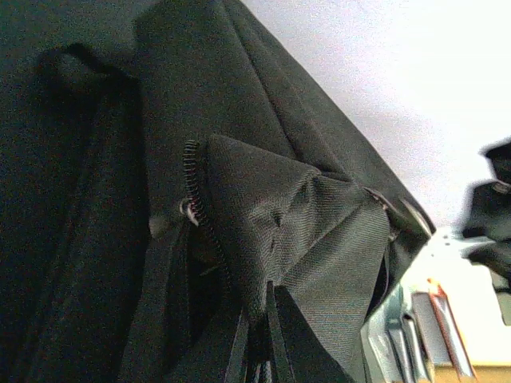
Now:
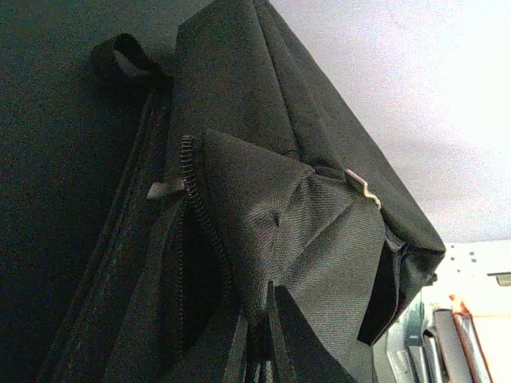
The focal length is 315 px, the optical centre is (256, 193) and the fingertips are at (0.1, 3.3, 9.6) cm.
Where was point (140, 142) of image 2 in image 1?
[95, 153]
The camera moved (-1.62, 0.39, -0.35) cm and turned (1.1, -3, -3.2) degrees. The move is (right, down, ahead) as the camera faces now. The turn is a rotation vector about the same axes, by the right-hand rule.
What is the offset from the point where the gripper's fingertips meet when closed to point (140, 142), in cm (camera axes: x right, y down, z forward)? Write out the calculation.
In image 1: (95, 153)
Lens distortion: small
Corrected for the turn = (95, 153) rotated by (-1.1, 3, 3.2) degrees = (118, 152)
Shift in x = 118 − 140 = -22 px
Pixels from centre = 118 − 256 = -138 px
Depth = (focal length × move right − pixels from centre × move ahead) ÷ shift = (315 × (-1.62) − (-138) × (-0.35)) ÷ (-22) = (-510.3 − 48.3) ÷ (-22) = -558.6 ÷ (-22) = 25.4 cm
Right of the camera = (x − centre x) × depth ÷ focal length = (140 − 256) × 25.4 ÷ 315 = -9.4 cm
Down from the camera = (y − centre y) × depth ÷ focal length = (142 − 193) × 25.4 ÷ 315 = -4.1 cm
From the fingertips = (right, down, depth) − fingertips = (-9.4, -4.1, 25.4) − (0.1, 3.3, 9.6) = (-9.5, -7.4, 15.8) cm
Between the fingers? no
